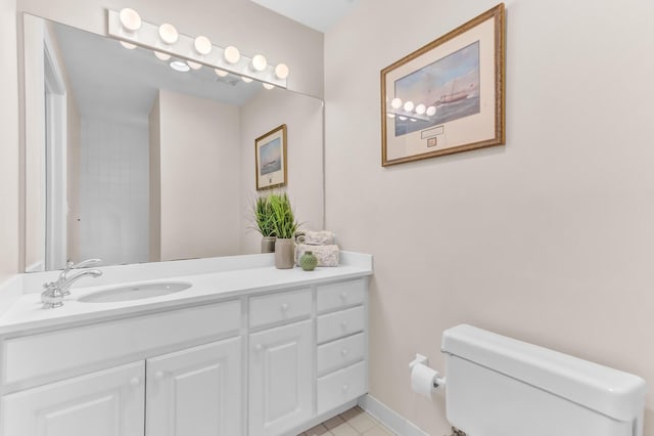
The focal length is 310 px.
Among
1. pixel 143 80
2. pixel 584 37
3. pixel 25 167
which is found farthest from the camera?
pixel 143 80

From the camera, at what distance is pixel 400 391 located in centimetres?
161

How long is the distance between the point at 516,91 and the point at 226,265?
1577mm

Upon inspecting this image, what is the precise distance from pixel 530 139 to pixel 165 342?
4.93ft

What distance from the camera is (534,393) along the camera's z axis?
92 centimetres

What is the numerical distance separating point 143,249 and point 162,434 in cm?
80

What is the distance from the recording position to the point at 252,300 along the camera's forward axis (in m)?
1.35

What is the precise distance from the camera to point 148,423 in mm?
1111

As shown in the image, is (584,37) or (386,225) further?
(386,225)

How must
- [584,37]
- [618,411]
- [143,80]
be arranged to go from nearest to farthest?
[618,411]
[584,37]
[143,80]

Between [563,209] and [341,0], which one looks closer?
[563,209]

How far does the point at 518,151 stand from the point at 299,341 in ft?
4.02

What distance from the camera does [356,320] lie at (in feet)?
5.68

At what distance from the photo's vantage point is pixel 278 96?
1.95m

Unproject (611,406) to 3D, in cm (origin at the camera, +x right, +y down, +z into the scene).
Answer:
(72, 47, 79)

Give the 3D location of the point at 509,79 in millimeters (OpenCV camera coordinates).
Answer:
(678, -515, 1163)

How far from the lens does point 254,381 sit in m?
1.35

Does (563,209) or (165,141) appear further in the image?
(165,141)

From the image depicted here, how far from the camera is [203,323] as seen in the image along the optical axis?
1.22 meters

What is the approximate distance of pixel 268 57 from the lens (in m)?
1.91

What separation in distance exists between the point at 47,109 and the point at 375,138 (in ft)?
4.93

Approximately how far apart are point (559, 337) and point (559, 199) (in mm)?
461

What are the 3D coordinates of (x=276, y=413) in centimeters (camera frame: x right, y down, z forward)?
(-23, 88, 141)
